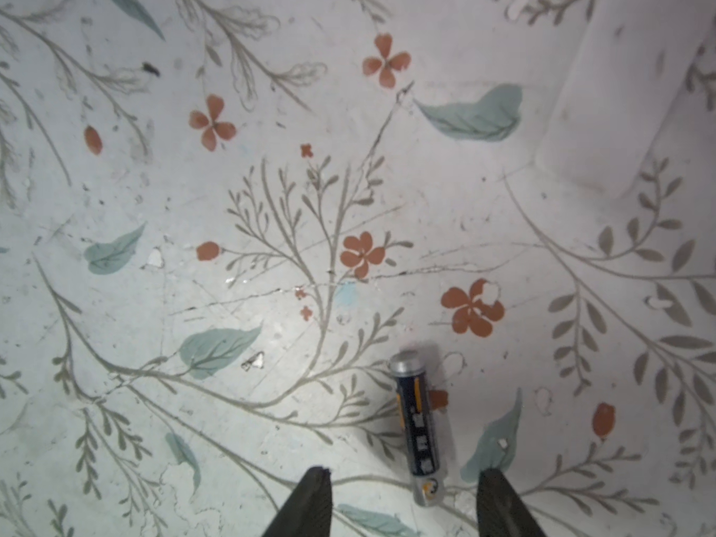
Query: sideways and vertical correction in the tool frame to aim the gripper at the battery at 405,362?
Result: right: 0.1 inches / up: 0.9 inches
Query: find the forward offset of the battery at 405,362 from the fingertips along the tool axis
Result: 0.8 inches
